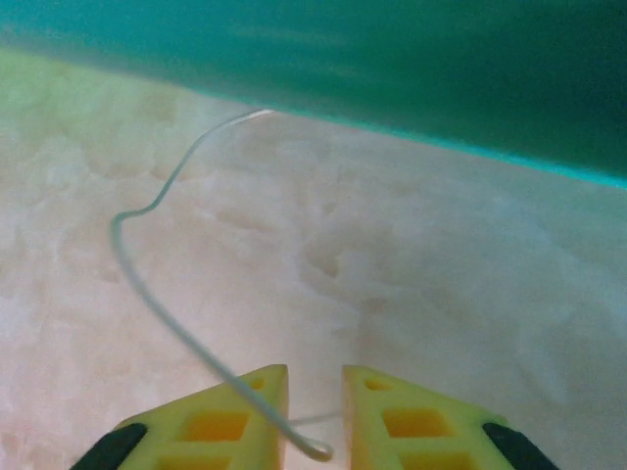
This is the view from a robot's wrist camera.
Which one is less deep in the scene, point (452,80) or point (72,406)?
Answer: point (452,80)
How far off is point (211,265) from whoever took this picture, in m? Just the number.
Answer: 0.138
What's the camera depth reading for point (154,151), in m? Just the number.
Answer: 0.156
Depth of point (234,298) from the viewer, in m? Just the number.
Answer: 0.133
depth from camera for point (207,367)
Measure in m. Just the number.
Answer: 0.131
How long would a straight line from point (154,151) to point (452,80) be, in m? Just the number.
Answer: 0.115
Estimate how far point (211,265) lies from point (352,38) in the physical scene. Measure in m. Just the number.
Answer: 0.095
